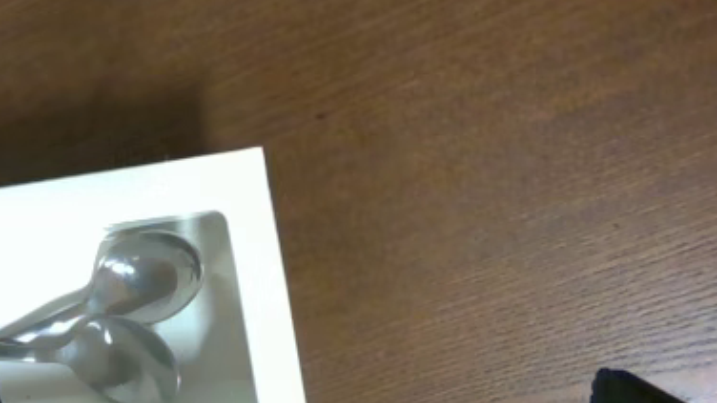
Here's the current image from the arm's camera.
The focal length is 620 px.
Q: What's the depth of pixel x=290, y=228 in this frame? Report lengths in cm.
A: around 28.1 centimetres
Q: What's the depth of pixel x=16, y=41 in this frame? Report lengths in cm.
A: around 27.5 centimetres
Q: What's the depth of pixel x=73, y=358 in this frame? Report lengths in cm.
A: around 27.9 centimetres
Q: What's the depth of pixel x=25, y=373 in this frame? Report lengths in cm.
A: around 28.6 centimetres
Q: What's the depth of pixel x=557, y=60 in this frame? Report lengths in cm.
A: around 27.2 centimetres
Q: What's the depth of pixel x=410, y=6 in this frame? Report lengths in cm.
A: around 27.1 centimetres
